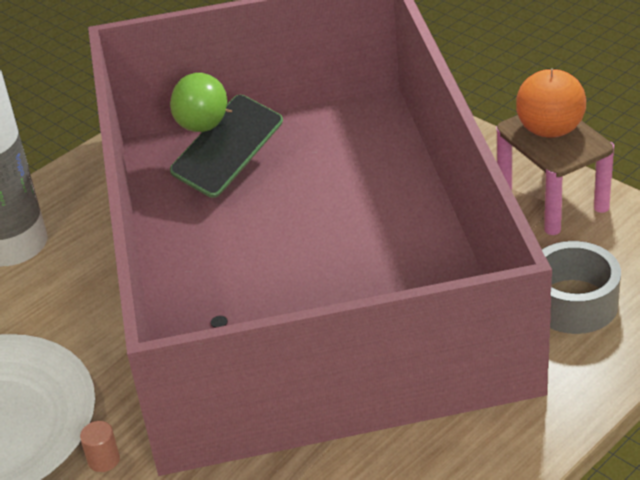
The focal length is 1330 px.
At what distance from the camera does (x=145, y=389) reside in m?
1.233

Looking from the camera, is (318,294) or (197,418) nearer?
(197,418)

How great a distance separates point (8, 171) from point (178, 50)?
30.0 centimetres

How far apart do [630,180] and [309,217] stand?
50.97 inches

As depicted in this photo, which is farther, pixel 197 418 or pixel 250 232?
pixel 250 232

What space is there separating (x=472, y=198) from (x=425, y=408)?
0.873ft

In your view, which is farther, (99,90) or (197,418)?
(99,90)

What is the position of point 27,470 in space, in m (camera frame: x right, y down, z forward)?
(-0.290, 0.229, 1.315)

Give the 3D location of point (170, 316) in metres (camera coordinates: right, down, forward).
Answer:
(-0.167, 0.086, 1.483)

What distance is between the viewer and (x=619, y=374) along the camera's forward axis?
136.1cm

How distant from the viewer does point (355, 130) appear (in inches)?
67.98

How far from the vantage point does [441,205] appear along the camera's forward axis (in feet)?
5.223

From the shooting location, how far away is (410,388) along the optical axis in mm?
1301

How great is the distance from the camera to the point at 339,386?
1.280 metres

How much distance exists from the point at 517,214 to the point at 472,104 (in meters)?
1.696

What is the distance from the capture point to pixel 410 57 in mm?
1670

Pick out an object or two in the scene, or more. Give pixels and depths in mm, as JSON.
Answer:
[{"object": "cylinder", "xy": [100, 446], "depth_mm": 1296}]

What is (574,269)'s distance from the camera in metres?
1.466
